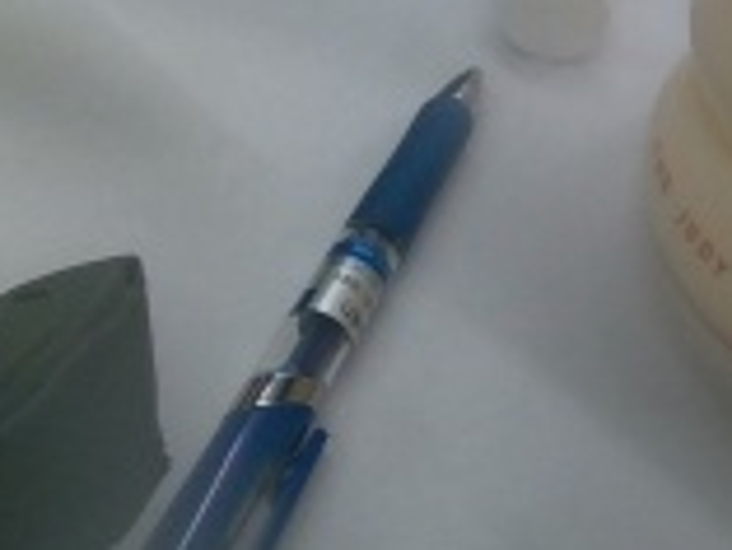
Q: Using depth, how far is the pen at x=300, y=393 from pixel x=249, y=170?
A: Close to 2.3 inches.
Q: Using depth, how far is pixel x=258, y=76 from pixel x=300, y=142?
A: Close to 0.8 inches.
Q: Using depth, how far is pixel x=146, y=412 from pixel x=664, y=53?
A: Close to 6.9 inches.
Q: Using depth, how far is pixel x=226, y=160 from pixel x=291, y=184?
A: Close to 0.5 inches.
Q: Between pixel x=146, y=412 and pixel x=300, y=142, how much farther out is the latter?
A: Estimated 4.4 inches.
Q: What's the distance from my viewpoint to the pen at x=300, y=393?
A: Roughly 6.1 inches from the viewpoint.
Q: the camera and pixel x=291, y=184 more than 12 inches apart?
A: nope
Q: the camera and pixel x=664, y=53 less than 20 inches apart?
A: yep
